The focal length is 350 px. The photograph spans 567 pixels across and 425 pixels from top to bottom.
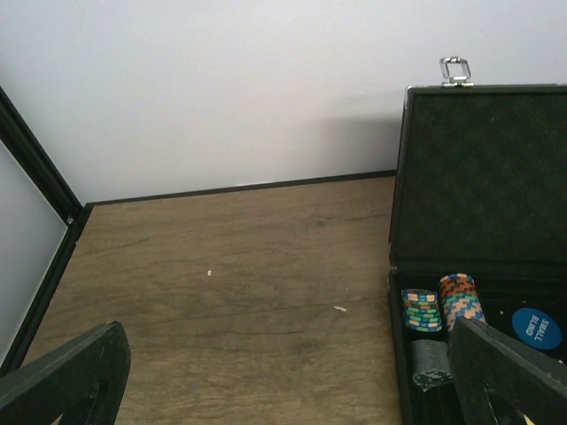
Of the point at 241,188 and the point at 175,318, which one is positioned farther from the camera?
the point at 241,188

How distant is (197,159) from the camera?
1.906 feet

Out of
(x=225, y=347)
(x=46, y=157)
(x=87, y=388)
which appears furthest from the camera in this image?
(x=46, y=157)

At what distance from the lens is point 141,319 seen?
434mm

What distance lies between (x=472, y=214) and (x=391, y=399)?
218 millimetres

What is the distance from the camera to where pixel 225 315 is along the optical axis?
1.410ft

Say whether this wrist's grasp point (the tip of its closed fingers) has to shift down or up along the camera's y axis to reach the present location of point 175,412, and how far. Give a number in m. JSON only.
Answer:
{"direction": "down", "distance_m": 0.169}

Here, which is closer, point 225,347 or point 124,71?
point 225,347

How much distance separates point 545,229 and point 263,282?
1.108ft

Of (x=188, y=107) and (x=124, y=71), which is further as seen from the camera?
(x=188, y=107)

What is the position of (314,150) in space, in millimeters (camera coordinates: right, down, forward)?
(47, -110, 583)

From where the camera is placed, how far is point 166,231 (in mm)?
538

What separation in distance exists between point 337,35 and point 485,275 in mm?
354

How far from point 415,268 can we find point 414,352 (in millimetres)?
103

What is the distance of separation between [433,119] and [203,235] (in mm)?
352

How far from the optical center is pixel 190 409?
1.170 feet

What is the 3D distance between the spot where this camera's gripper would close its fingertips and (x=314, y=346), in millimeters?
322

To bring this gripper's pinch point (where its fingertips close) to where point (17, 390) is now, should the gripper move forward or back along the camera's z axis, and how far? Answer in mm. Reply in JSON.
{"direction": "back", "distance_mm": 36}

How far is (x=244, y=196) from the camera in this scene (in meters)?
0.582

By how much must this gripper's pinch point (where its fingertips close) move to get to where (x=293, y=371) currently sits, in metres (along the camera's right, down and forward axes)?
(0.007, 0.135, 0.281)

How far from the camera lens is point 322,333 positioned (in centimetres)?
40.5

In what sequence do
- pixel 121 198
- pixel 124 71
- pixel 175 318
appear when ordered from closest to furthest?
pixel 175 318 → pixel 124 71 → pixel 121 198

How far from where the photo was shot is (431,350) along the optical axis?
13.39 inches

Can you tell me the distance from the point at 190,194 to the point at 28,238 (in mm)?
252

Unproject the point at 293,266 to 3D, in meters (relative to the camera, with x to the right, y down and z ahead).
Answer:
(0.009, 0.069, 0.475)

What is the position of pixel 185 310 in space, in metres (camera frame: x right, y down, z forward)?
(-0.129, 0.120, 0.439)

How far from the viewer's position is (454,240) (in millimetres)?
403
